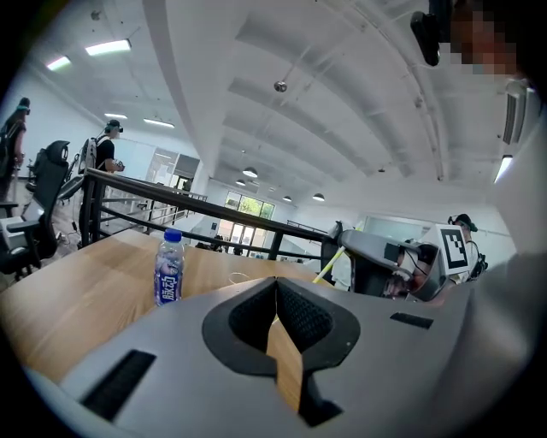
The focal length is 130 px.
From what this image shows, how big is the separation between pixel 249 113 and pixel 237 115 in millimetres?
507

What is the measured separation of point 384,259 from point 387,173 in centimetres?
588.9

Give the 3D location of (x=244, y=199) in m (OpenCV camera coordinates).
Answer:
(-1.666, -0.971, 7.084)

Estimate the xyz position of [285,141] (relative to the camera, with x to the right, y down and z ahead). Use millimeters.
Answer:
(408, -2749, 4301)

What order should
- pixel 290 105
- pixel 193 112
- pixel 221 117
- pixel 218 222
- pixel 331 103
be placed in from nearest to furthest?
pixel 193 112 → pixel 331 103 → pixel 290 105 → pixel 221 117 → pixel 218 222

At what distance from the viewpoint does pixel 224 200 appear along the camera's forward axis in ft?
22.261

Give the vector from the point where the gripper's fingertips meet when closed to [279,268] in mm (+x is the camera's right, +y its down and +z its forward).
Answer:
(20, 271, 676)

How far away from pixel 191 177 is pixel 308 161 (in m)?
4.919

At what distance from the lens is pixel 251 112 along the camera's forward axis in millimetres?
3213

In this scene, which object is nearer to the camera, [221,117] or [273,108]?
[273,108]

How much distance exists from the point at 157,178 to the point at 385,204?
883.9cm

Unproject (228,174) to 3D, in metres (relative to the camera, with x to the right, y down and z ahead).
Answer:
(-2.464, -2.307, 6.521)

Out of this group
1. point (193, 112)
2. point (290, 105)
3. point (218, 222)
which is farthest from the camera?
point (218, 222)

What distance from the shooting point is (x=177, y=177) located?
447.4 centimetres

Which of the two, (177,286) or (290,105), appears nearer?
(177,286)

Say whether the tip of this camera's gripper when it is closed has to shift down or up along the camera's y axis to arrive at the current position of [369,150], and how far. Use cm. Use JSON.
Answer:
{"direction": "up", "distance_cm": 217.1}

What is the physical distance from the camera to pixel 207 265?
0.544 m

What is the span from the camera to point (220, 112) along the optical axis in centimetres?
284.7

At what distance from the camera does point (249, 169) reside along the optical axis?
13.736ft

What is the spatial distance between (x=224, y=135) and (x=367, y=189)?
252.62 inches

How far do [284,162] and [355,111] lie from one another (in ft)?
12.680

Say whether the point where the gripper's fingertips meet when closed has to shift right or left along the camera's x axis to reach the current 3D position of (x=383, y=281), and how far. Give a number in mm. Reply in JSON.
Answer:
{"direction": "right", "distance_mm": 155}

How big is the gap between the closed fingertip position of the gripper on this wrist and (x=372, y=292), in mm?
165

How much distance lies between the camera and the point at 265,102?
2685 millimetres

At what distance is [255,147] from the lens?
16.291ft

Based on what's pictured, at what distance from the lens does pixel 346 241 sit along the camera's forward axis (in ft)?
0.550

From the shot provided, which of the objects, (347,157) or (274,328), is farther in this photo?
(347,157)
